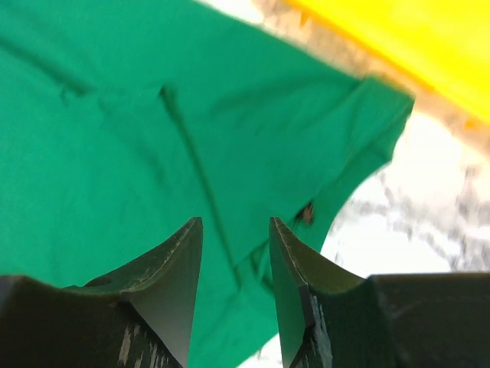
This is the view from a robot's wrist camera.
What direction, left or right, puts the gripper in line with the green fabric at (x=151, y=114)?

left

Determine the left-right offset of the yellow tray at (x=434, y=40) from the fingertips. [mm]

127 to the right

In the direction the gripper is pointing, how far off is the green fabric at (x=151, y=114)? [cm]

10.7

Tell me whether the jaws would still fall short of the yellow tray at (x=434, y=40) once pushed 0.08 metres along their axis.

yes

